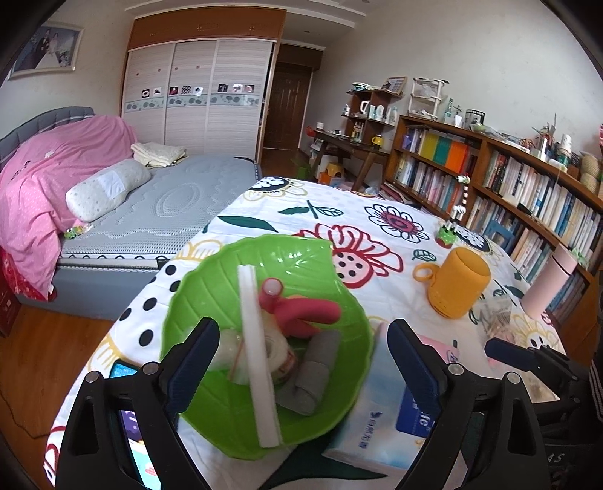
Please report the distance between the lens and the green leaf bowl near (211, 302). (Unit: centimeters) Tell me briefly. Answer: Estimated at 21.7 centimeters.
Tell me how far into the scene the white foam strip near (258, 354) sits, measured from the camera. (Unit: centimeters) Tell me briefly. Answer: About 14.0 centimeters from the camera.
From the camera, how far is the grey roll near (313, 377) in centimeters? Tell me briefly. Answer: It's roughly 15.5 centimeters from the lens.
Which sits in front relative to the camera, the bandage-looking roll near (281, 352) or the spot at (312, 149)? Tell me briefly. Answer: The bandage-looking roll near (281, 352) is the nearer one.
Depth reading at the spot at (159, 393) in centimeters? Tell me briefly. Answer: Around 5.8 centimeters.
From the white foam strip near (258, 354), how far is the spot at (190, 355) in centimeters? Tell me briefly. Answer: Somewhere around 6.8 centimeters.
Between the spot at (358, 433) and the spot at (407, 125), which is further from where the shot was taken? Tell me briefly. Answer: I'd go with the spot at (407, 125).
